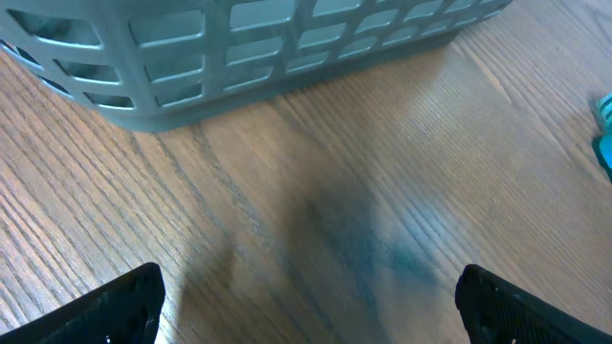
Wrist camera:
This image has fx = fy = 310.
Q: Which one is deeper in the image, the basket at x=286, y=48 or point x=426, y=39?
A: Point x=426, y=39.
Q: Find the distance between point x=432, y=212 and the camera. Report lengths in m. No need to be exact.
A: 0.22 metres.
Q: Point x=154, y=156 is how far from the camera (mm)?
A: 185 millimetres.
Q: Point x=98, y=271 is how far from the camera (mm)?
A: 157 millimetres.
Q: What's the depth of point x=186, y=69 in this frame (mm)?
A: 136 millimetres.
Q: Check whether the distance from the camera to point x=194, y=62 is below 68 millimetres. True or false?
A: False.
